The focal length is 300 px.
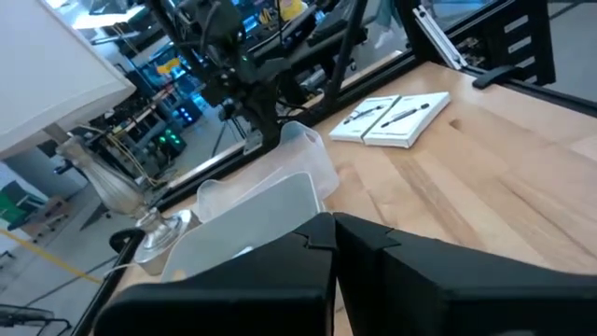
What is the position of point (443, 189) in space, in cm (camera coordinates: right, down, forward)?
(15.3, 2.0, 32.2)

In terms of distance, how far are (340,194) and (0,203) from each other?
5902 millimetres

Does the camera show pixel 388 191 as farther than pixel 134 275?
No

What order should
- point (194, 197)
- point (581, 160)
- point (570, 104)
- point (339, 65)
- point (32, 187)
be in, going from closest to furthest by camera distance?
point (581, 160) → point (570, 104) → point (339, 65) → point (194, 197) → point (32, 187)

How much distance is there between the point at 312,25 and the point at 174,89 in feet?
12.761

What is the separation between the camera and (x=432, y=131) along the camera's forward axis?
416 millimetres

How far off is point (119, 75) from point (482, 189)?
1.568ft

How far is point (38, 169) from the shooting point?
14.613 ft

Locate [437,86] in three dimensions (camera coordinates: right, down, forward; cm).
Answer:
(22.8, -14.3, 50.4)

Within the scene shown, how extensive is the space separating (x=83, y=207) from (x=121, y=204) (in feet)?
19.137

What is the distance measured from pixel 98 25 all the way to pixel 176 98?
1.292 m

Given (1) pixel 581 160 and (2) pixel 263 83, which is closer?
(1) pixel 581 160

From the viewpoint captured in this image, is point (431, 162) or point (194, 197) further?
point (194, 197)

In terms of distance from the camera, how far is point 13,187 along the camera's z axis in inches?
171.84

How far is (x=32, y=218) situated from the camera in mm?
4532

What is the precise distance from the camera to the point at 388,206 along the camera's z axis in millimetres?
347

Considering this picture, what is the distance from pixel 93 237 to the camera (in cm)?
380.1

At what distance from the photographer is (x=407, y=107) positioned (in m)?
0.472

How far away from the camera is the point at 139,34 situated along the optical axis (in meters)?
4.197

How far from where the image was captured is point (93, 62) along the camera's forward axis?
0.402 metres

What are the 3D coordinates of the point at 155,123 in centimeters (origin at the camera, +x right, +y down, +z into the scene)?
(-219.0, -71.8, 452.0)

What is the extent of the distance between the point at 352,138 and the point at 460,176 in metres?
0.210

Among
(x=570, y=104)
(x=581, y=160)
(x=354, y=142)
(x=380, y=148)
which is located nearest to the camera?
(x=581, y=160)
